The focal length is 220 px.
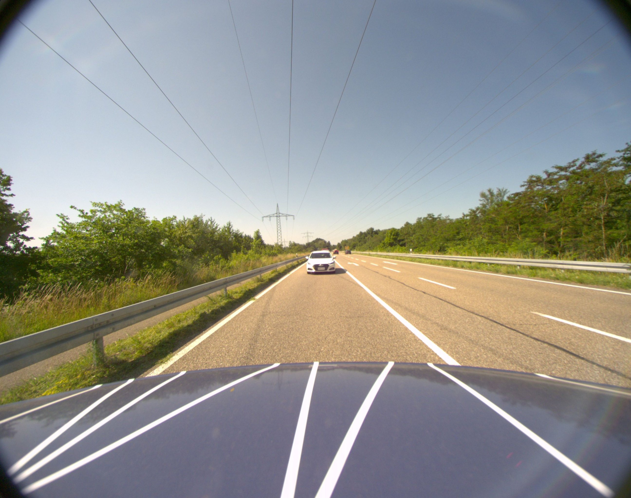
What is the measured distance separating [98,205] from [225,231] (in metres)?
29.7

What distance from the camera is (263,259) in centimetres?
2862

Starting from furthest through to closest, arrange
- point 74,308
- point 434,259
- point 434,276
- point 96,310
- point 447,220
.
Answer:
point 447,220
point 434,259
point 434,276
point 96,310
point 74,308

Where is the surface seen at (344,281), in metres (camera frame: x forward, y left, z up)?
(11.29, -1.41, -1.52)

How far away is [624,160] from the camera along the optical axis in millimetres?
14813

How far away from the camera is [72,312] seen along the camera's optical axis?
5877 mm

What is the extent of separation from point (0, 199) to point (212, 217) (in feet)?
92.8

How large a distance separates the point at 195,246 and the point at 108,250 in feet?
27.5

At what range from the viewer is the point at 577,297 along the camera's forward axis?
21.6 ft

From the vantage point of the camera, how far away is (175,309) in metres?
4.53

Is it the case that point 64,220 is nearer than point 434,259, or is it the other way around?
point 64,220

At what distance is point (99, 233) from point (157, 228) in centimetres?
234

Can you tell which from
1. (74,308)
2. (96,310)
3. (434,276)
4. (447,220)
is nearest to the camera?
(74,308)

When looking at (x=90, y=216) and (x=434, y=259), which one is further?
(x=434, y=259)

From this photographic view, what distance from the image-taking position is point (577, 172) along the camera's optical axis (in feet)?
55.0

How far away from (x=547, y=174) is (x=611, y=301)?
20614 mm

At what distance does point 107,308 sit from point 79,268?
13.1ft

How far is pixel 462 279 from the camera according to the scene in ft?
34.5

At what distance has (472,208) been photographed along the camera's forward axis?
25468 mm

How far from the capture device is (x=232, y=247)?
36.6 m

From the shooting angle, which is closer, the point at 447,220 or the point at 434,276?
the point at 434,276

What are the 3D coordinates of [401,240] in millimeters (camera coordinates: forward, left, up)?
(52525, -20081, 2606)

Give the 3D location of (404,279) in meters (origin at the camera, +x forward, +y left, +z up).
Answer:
(11.31, -4.47, -1.41)
